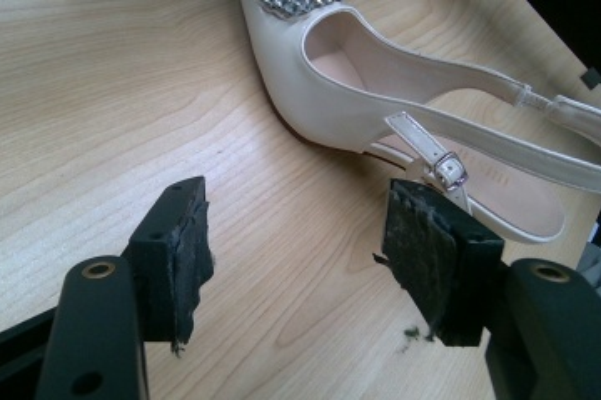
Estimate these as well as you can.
Q: Which way along the image's horizontal axis does the sparkly buckle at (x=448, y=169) need to go to meet the shoe? Reply with left or right.
A: Left.
Q: Given a 1.1 inches finger opening, is the sparkly buckle too wide? (Y/N)
A: N.
Q: The shoe won't move. To reach it, does the sparkly buckle go up or down in the image?
A: Up.
